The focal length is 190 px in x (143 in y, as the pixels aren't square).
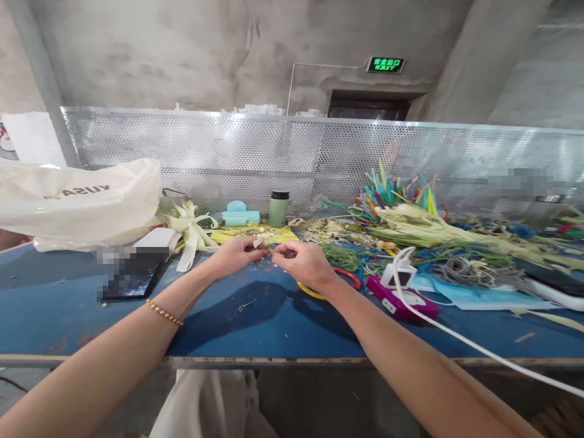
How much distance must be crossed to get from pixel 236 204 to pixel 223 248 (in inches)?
19.22

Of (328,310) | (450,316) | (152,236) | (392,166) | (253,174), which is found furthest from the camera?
(392,166)

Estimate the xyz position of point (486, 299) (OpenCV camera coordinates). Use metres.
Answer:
(0.352, 0.199, 0.434)

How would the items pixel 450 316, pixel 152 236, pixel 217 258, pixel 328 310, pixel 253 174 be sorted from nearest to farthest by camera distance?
1. pixel 217 258
2. pixel 328 310
3. pixel 450 316
4. pixel 152 236
5. pixel 253 174

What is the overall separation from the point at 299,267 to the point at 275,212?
0.45 m

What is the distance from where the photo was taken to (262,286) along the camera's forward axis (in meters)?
0.37

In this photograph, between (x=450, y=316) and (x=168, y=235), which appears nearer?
(x=450, y=316)

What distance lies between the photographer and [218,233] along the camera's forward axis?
1.969 feet

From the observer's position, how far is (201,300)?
0.988 ft

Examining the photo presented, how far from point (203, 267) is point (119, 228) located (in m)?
0.33

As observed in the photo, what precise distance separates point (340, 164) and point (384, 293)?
0.62m

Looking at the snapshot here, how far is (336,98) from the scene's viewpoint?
2.22m

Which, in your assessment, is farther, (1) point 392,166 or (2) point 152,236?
(1) point 392,166

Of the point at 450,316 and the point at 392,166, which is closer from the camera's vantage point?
the point at 450,316

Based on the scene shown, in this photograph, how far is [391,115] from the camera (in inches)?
101.60

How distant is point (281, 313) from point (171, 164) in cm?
70.5

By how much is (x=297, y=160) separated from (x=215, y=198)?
37.8 centimetres

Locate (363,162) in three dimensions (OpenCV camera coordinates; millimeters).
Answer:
(259, -282, 792)

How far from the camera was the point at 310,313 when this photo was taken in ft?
1.03

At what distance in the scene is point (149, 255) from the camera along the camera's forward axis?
40.3 cm

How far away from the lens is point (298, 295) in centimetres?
35.4

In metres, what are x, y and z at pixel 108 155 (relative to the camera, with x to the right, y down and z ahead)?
(-0.642, -0.297, 0.550)

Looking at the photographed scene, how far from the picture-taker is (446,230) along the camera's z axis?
660mm
